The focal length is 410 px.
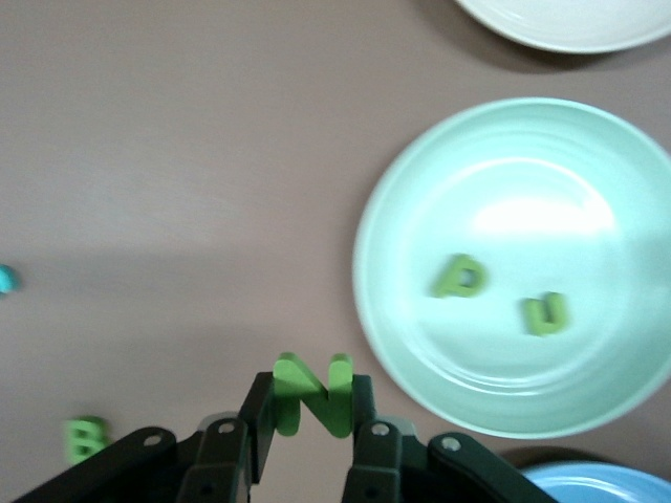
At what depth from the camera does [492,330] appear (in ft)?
0.84

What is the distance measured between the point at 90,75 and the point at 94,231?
0.335 feet

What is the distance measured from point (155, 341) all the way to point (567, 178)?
285 mm

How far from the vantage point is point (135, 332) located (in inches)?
10.80

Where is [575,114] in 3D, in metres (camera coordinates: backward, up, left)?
(-0.229, 0.080, -0.134)

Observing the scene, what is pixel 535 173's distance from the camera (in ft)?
0.81

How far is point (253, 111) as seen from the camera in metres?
0.26

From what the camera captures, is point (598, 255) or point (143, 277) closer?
point (598, 255)

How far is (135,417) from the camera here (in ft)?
0.91

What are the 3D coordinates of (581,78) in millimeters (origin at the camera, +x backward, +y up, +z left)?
(-248, 110, -150)

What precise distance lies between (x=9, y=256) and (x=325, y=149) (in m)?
0.23

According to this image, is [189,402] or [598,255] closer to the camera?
[598,255]

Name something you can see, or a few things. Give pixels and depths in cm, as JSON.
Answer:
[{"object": "green plate", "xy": [391, 313], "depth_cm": 25.1}]

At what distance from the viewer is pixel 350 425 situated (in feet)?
0.49

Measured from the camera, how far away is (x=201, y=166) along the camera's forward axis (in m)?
0.27

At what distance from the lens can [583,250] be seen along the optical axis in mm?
250

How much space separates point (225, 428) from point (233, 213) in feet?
0.56
